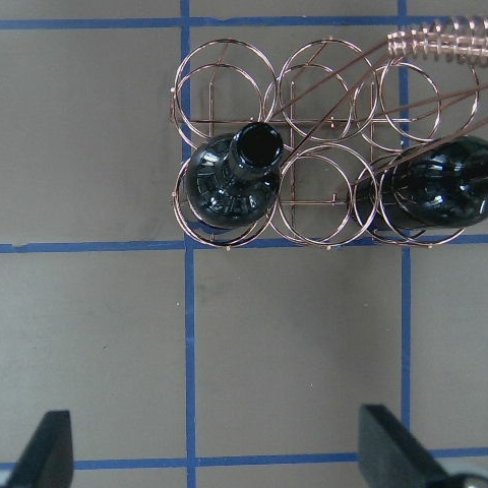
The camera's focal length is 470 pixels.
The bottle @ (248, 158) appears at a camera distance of 10 inches.
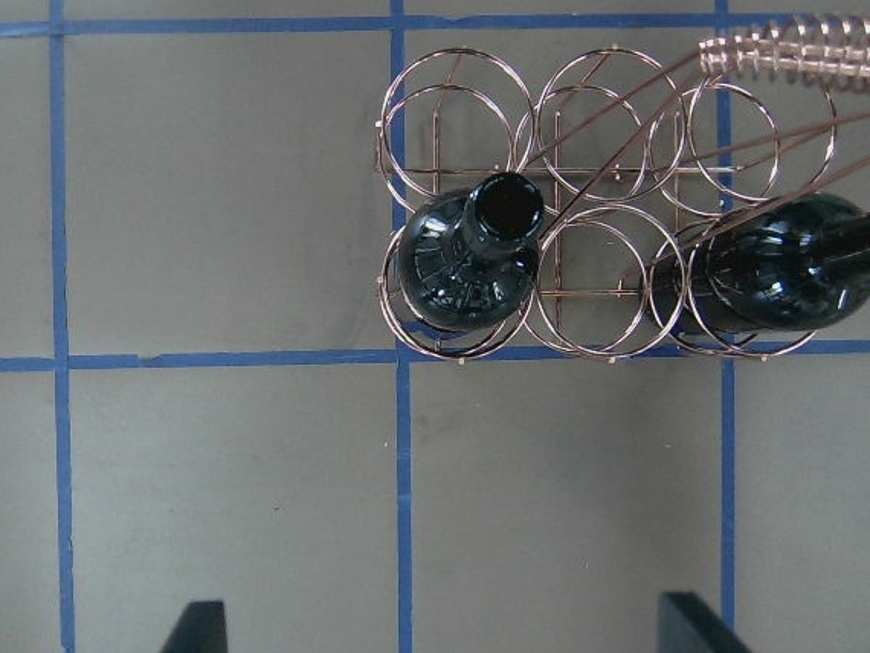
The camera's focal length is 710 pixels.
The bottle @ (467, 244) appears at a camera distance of 11 inches.
